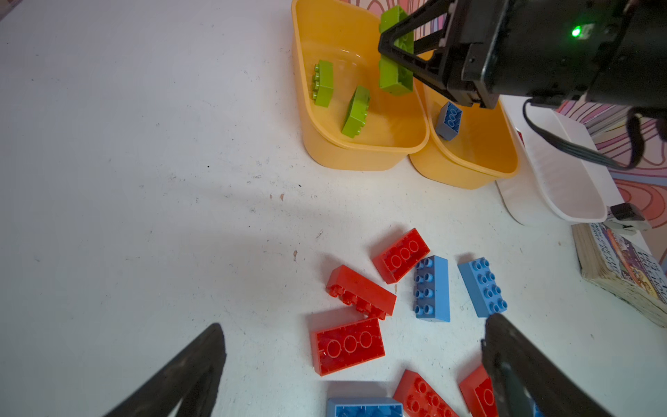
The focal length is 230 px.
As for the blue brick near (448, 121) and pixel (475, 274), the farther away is the blue brick near (448, 121).
